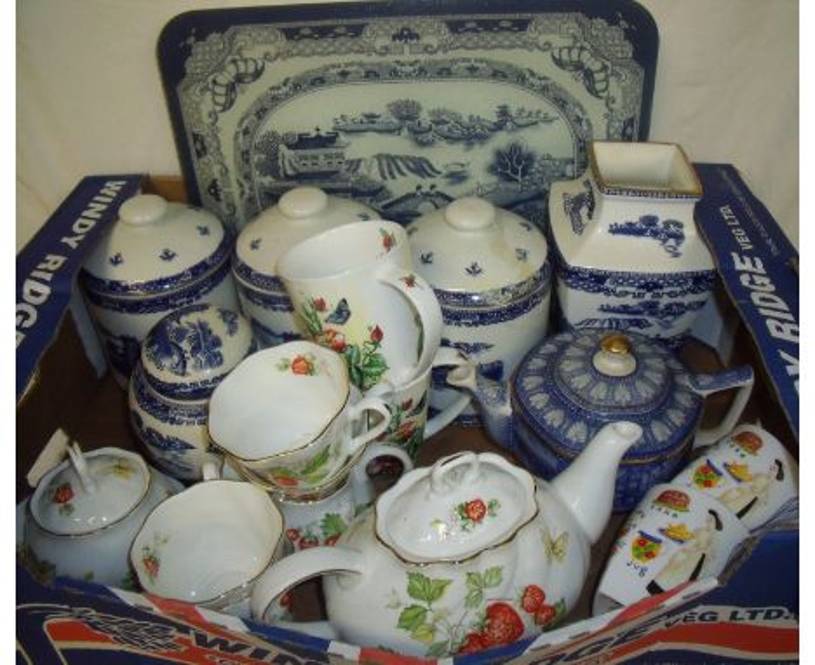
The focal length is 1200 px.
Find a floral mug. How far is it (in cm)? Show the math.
Pixel: (364, 302)
Opposite edges: (314, 235), (422, 373)
Size in the image = sqrt((422 - 314)^2 + (373 - 235)^2) = 175 px
Real size: about 11.9 cm
Depth = focal length * real size / size in the image = 1200 * 11.9 / 175 = 81.6 cm
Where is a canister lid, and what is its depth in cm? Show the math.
Pixel: (155, 249)
Opposite edges: (82, 272), (223, 228)
Size in the image = sqrt((223 - 82)^2 + (272 - 228)^2) = 148 px
Real size: about 11.4 cm
Depth = focal length * real size / size in the image = 1200 * 11.4 / 148 = 92.4 cm
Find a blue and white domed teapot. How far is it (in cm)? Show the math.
Pixel: (601, 399)
Opposite edges: (448, 378), (740, 409)
Size in the image = sqrt((740 - 448)^2 + (409 - 378)^2) = 294 px
Real size: about 20.8 cm
Depth = focal length * real size / size in the image = 1200 * 20.8 / 294 = 84.9 cm
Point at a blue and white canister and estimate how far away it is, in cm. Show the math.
Pixel: (483, 286)
Opposite edges: (474, 197), (478, 422)
Size in the image = sqrt((478 - 474)^2 + (422 - 197)^2) = 225 px
Real size: about 16.7 cm
Depth = focal length * real size / size in the image = 1200 * 16.7 / 225 = 89.1 cm
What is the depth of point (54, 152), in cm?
103.1
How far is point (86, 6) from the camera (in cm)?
93.6
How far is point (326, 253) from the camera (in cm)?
83.8
